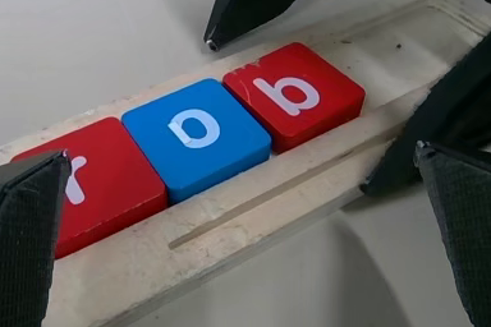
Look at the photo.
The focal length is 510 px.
**Question:** gripper aperture needed for the blue block near 193,153? (in centimeters) A rough figure will do. Leave out the unit.
**Answer:** 3

**Question:** What's the depth of the blue block near 193,153 in this frame? (in centimeters) A rough figure will do. Leave out the unit.
**Answer:** 14

**Question:** Estimate the true distance between the red block near 298,96 and the blue block near 193,153. (in centimeters) A rough figure will do. Leave out the unit.
**Answer:** 4

